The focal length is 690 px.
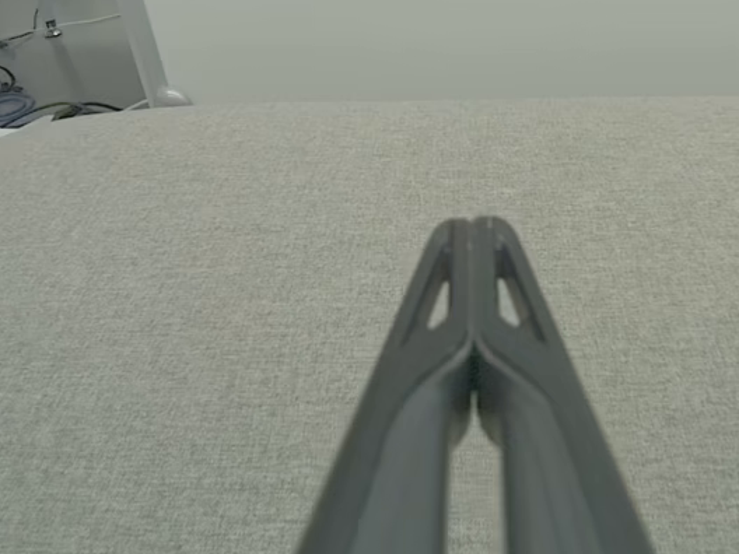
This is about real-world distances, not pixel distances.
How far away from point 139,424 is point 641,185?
262 mm

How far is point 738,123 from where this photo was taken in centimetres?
39.6

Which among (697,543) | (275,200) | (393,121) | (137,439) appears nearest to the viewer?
(697,543)

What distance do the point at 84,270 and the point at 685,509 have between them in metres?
0.285

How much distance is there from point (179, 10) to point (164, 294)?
474mm

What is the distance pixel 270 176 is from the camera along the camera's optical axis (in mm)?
393

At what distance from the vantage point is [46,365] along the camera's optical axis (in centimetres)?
30.7

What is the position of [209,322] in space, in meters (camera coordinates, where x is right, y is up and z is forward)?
(-0.069, -0.019, 0.310)

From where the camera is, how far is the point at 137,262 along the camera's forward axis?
0.349 metres

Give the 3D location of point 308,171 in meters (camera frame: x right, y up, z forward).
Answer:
(-0.035, 0.061, 0.393)

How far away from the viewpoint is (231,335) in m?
0.303

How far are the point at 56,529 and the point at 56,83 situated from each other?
1364 millimetres

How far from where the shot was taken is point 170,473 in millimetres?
260

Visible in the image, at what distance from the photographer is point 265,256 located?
338 millimetres

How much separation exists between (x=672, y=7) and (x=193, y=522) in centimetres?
60.3

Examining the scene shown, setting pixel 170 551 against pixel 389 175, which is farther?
pixel 389 175

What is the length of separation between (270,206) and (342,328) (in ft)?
0.336

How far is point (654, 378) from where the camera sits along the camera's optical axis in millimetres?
258

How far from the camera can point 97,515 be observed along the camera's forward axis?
0.830 feet

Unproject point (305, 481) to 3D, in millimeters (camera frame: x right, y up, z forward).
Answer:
(-21, -70, 250)

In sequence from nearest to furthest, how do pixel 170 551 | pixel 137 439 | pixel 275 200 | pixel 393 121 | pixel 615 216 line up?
pixel 170 551
pixel 137 439
pixel 615 216
pixel 275 200
pixel 393 121

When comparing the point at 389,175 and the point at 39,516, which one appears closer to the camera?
the point at 39,516

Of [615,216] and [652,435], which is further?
[615,216]
